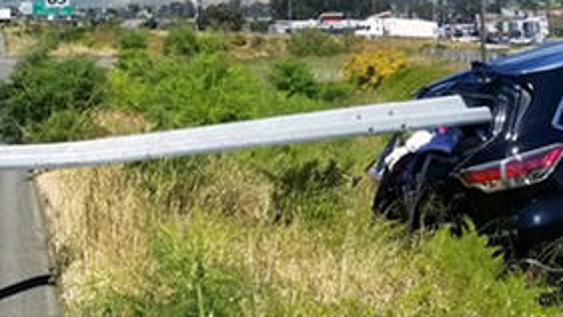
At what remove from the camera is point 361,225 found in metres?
8.26

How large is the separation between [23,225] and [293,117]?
10.6 feet

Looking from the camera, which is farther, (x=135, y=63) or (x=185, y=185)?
(x=135, y=63)

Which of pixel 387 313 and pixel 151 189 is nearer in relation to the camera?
pixel 387 313

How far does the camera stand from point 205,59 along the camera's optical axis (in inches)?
499

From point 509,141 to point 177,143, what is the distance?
2379mm

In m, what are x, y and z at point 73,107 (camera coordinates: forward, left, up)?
(14.28, 2.40, 0.59)

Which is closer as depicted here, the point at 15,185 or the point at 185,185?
the point at 185,185

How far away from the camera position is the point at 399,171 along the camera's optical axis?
8.08 m

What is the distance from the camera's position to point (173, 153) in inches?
322

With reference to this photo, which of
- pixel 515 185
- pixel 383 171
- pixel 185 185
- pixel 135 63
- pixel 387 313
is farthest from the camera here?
pixel 135 63

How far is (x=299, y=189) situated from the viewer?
9365 mm

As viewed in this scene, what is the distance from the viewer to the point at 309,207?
9.03 meters

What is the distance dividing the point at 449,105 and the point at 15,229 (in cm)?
454

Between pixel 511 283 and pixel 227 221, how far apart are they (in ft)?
10.3

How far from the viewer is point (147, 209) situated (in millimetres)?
9207

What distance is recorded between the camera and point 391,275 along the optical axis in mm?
6836

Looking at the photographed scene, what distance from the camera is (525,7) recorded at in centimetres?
5952

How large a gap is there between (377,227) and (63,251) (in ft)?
7.92

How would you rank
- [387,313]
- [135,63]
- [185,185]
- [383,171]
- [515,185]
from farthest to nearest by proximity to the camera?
[135,63], [185,185], [383,171], [515,185], [387,313]

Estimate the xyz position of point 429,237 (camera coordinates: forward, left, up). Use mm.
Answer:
(7384, -902, -482)

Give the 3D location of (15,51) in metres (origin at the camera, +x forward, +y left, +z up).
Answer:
(59.53, 12.77, 5.16)

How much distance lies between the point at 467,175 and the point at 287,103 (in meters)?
6.20
